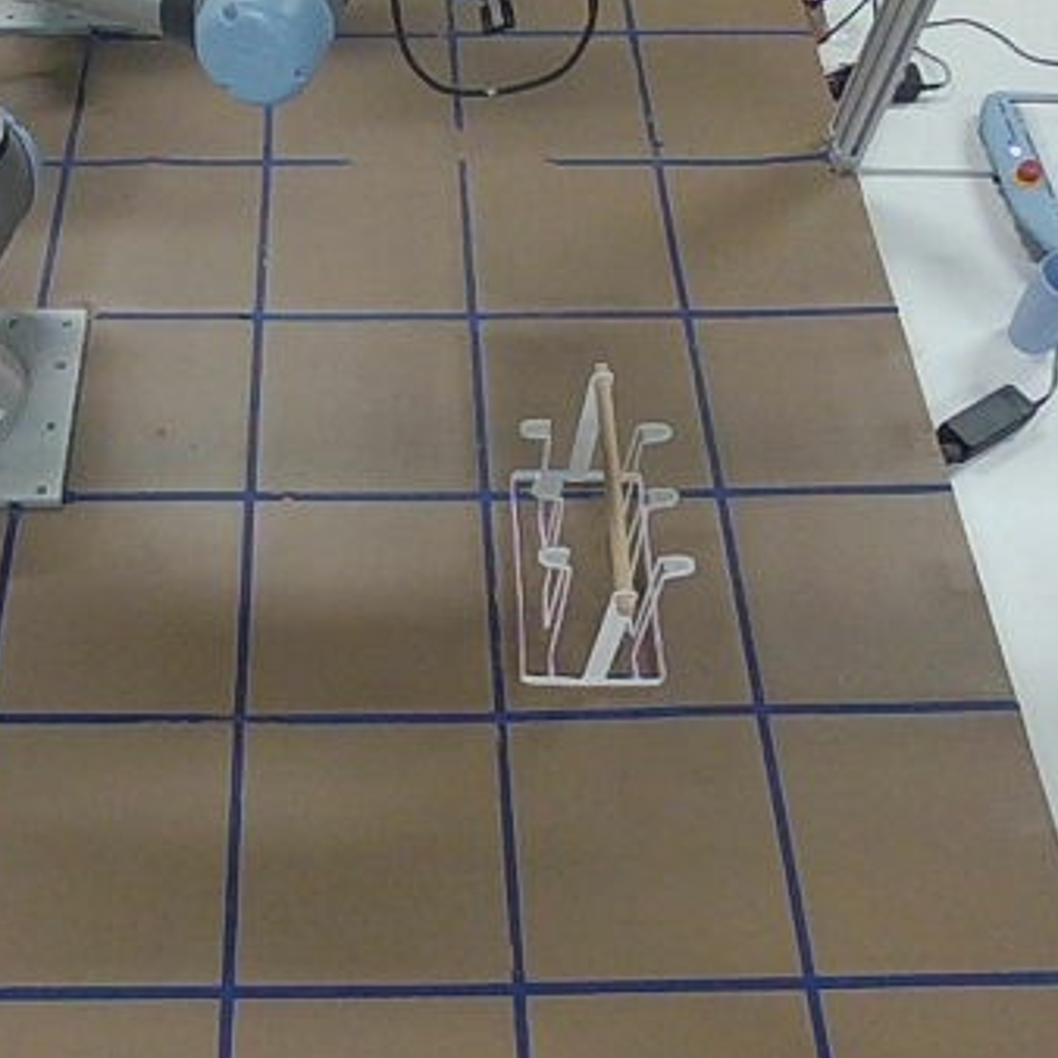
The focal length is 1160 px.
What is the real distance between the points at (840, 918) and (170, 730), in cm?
60.0
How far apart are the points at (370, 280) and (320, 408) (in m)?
0.189
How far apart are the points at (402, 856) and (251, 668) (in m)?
0.224
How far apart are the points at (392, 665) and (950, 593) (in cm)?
54.4
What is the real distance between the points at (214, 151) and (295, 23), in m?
0.778
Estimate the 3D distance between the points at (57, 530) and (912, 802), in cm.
84.0
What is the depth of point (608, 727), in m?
1.054
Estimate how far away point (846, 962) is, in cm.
95.1
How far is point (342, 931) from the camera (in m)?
0.966
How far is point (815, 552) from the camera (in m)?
1.144
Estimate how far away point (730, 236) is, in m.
1.354
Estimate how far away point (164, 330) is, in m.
1.291
